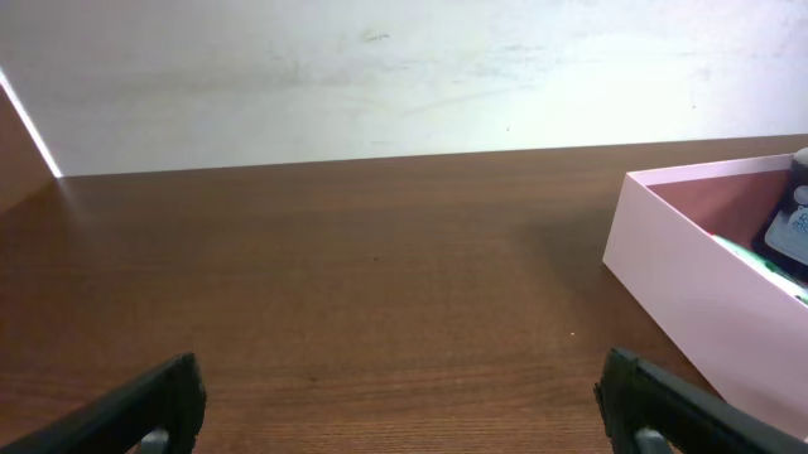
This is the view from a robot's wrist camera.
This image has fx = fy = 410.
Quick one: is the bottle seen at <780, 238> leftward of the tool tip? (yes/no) no
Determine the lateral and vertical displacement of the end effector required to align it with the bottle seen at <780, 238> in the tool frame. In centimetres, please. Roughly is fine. 32 cm to the right, 9 cm down
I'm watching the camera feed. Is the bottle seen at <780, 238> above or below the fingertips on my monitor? above
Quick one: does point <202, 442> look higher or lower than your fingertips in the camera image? lower
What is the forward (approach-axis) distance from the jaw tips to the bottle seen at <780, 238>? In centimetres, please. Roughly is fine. 24 cm
